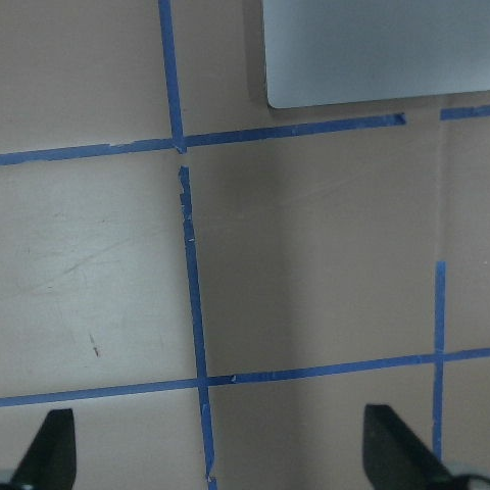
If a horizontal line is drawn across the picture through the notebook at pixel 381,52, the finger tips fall below it.
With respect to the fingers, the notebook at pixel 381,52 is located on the right.
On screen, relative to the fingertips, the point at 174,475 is lower.
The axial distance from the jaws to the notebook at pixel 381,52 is 274 millimetres.
